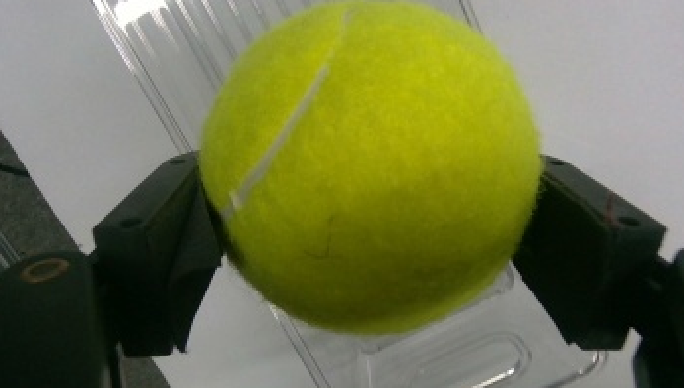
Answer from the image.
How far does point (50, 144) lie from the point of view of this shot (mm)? 205 mm
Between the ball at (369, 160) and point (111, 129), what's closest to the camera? The ball at (369, 160)
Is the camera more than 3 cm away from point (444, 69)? Yep
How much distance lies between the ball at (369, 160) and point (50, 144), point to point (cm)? 20.2 cm
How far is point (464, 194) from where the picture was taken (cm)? 6.7 cm
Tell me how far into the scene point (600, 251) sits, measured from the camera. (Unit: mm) 75 mm
